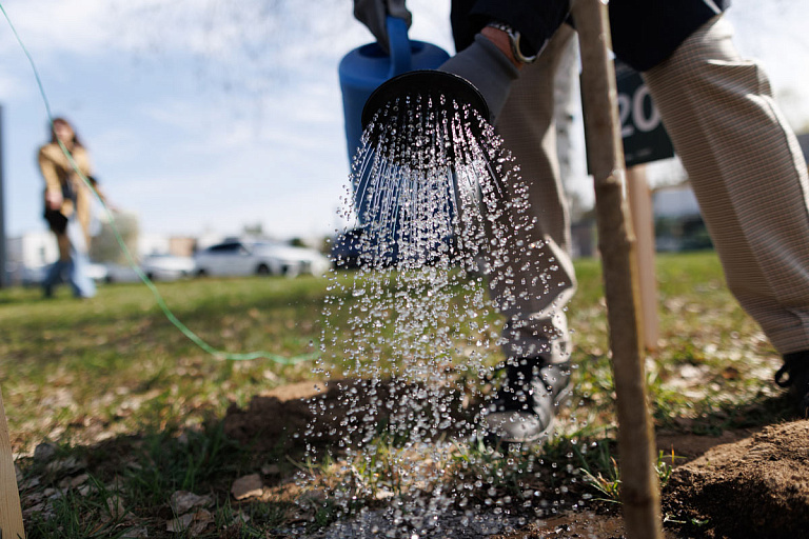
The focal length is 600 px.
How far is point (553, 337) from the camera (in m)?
1.101
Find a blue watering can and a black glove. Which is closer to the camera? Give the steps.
Blue watering can: at (374, 76), depth: about 107.8 cm
Black glove: at (485, 72), depth: about 90.6 cm
Comparison: 90.6 < 107.8
Closer to the camera: black glove
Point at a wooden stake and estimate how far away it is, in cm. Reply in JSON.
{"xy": [644, 253], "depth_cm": 171.5}
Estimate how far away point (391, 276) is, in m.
1.012
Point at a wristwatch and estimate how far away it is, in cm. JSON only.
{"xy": [514, 42], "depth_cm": 92.7}
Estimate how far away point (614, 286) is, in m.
0.608
